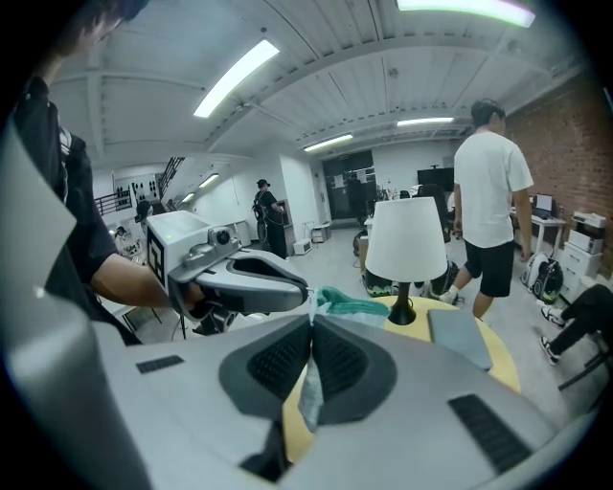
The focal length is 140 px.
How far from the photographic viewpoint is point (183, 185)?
4.08 metres

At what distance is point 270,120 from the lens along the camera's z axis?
2.29 metres

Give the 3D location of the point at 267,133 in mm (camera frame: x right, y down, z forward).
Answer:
(-1022, -2543, 2777)

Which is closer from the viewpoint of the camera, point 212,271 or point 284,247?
point 212,271

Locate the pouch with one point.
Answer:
[351, 304]

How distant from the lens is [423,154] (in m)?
3.41

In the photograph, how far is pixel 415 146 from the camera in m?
3.45

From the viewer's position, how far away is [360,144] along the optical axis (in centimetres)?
390.7

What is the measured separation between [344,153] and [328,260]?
12.161 feet

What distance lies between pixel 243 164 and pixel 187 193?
3.40 m

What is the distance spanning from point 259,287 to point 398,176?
5237mm

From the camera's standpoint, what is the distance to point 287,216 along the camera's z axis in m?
3.41

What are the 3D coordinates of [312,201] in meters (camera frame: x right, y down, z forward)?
(0.023, -1.311, 4.378)

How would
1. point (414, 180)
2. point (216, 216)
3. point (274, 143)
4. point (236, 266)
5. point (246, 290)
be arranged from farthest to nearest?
point (216, 216) > point (414, 180) > point (274, 143) > point (236, 266) > point (246, 290)

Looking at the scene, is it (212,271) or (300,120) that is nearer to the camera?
(212,271)

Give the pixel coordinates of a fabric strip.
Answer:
(309, 393)

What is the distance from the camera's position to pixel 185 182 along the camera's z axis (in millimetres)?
3924

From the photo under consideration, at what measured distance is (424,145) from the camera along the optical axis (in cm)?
330.5

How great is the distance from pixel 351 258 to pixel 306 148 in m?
2.82
